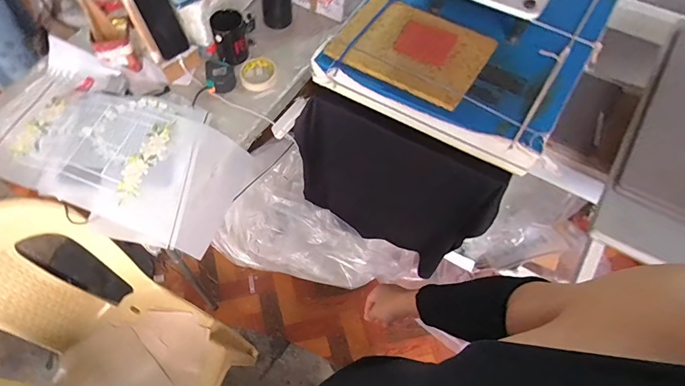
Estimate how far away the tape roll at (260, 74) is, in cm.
99.3
